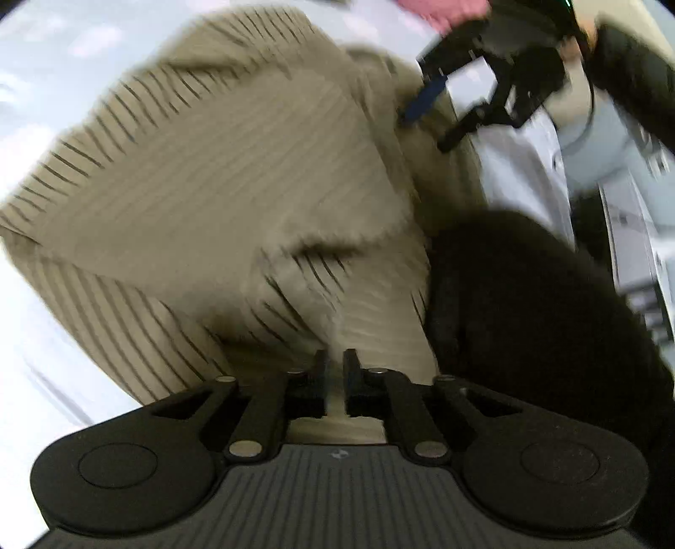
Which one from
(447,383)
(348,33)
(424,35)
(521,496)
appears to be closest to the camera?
(521,496)

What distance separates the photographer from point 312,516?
0.039 m

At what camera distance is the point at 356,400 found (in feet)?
0.286

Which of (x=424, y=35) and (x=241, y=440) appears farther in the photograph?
(x=424, y=35)

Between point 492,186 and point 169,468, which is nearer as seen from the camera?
point 169,468

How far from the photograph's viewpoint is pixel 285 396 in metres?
0.080

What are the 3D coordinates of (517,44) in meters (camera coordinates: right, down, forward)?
(0.126, -0.159, 0.151)

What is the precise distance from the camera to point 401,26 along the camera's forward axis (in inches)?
18.03

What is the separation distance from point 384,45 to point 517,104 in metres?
0.332

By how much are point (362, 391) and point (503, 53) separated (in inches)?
9.43

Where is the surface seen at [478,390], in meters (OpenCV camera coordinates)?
(0.040, 0.037, 0.079)

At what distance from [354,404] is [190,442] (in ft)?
0.167

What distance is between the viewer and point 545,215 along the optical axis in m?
0.427

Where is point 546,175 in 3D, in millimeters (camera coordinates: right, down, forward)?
(395, -173, 482)

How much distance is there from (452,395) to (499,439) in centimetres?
2.3

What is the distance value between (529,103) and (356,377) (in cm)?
21.2

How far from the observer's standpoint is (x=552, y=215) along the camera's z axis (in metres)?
0.438

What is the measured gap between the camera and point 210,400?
0.071m

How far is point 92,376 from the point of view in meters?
0.137

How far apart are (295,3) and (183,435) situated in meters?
0.541

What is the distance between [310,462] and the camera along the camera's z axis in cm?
5.3

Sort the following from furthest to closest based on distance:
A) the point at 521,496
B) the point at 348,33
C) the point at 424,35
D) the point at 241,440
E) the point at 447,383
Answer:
the point at 424,35
the point at 348,33
the point at 447,383
the point at 241,440
the point at 521,496

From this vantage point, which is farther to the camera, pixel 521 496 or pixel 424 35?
pixel 424 35
